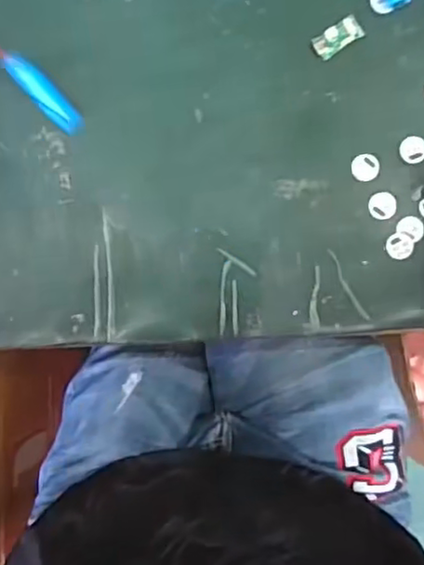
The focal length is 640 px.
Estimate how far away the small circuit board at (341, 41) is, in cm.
40.1
